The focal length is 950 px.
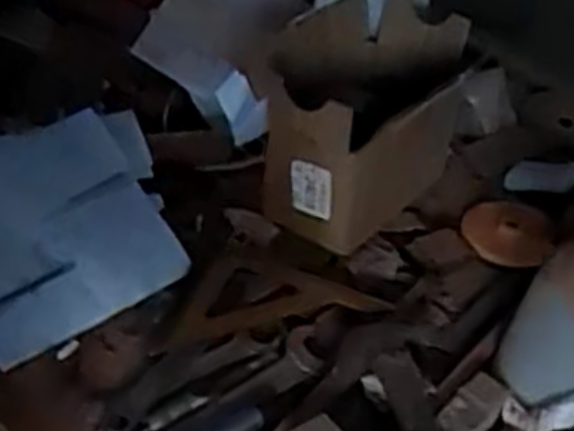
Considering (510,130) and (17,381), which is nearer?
(17,381)

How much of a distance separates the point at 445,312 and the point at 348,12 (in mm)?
321

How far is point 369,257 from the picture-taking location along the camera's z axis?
0.934 m

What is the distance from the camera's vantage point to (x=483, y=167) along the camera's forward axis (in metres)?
1.073

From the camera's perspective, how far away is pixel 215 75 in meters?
0.977

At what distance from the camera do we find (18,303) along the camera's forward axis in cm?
83.2

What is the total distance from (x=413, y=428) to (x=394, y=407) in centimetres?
2.3

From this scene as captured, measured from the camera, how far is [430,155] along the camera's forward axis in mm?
1057

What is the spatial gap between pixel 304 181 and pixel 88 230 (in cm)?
21.6

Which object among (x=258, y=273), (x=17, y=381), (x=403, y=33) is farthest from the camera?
(x=403, y=33)

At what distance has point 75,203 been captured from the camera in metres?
0.926

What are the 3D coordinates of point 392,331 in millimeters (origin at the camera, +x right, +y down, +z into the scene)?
(94, 104, 871)

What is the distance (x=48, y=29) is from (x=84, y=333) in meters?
0.455

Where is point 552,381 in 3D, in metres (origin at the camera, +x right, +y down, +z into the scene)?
(0.227, 0.142, 0.852)

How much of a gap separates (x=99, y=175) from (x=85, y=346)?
0.633ft

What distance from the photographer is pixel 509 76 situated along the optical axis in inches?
44.56

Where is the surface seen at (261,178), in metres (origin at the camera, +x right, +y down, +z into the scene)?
(-0.027, -0.039, 0.989)

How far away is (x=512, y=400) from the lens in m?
0.835

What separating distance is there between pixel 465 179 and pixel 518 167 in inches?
2.25

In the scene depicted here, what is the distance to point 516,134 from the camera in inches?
42.89

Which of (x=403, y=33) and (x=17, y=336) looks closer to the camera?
(x=17, y=336)

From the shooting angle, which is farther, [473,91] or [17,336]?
[473,91]

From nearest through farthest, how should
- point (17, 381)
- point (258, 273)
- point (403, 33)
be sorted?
point (17, 381) < point (258, 273) < point (403, 33)
